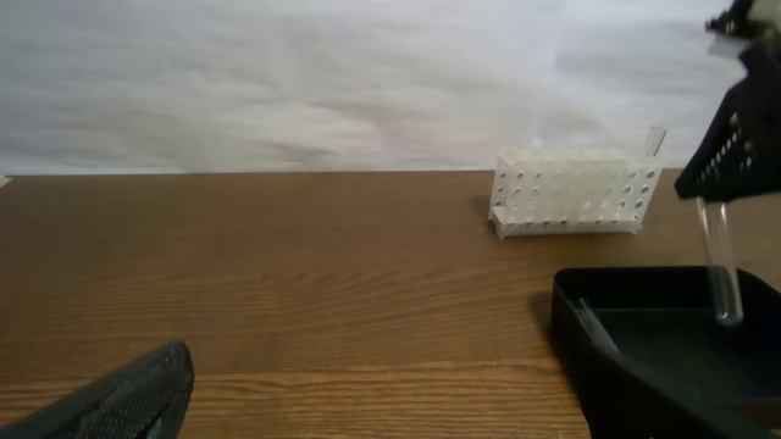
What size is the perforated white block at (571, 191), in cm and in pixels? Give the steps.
Real span: about 18.7 cm
Edge pixels: (492, 194), (654, 188)
Span in the image = sqrt((654 - 492)^2 + (194 - 188)^2) = 162 px
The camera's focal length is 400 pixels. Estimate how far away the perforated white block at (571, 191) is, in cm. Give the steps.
Distance from the camera = focal length * real span / span in the image = 400 * 18.7 / 162 = 46.2 cm
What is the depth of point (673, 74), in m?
0.585
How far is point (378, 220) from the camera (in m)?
0.501
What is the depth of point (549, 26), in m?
0.542
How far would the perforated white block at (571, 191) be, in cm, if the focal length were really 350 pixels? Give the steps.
Distance from the camera = focal length * real span / span in the image = 350 * 18.7 / 162 = 40.4 cm
